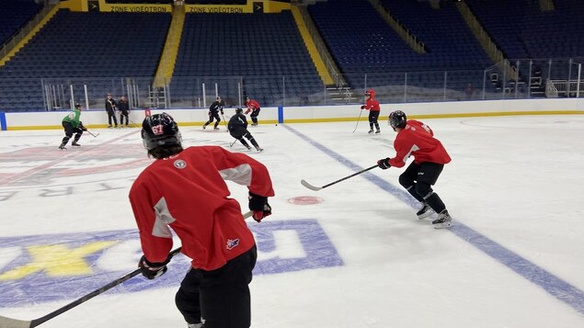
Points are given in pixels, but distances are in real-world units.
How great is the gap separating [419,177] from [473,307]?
1.58 m

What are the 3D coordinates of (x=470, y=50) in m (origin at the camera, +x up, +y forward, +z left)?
(5.34, 20.75, -8.43)

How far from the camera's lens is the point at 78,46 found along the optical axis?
19469mm

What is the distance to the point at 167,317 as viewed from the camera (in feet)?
7.85

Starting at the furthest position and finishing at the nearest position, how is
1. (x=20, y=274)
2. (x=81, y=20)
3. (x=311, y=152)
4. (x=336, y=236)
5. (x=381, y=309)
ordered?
(x=81, y=20)
(x=311, y=152)
(x=336, y=236)
(x=20, y=274)
(x=381, y=309)

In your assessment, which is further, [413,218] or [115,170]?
[115,170]

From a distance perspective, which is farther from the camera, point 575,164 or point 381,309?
point 575,164

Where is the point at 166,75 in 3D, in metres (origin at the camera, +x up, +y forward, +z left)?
(3.73, 18.58, 5.33)

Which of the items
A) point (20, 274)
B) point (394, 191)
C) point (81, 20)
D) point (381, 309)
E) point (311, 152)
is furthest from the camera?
point (81, 20)

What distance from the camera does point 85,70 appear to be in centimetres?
1797

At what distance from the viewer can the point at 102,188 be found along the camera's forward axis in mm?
5555

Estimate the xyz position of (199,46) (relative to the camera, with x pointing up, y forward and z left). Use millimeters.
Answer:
(5495, 20500, 4336)

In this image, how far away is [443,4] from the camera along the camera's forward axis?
978 inches

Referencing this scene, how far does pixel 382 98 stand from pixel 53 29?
1545cm

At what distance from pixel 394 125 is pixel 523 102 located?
14.8 meters

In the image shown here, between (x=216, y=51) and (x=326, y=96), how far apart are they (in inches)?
271

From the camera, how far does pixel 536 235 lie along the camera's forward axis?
3.51 meters

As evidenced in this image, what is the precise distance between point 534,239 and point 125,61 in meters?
18.6

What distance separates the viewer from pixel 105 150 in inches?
368

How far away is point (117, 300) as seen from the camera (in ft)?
8.50

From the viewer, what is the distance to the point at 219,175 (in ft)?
5.51

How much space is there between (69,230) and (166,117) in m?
2.84

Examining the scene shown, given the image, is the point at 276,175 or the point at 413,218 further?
the point at 276,175
